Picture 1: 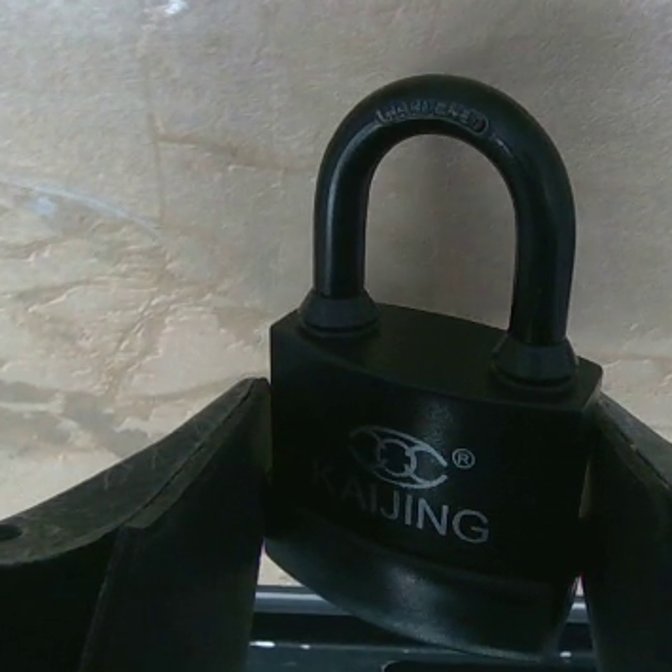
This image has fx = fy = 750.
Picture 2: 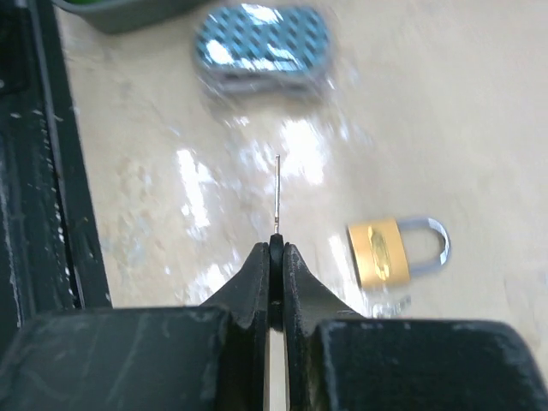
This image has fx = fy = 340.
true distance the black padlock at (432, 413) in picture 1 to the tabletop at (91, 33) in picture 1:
8.3 centimeters
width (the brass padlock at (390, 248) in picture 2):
6.6 centimeters
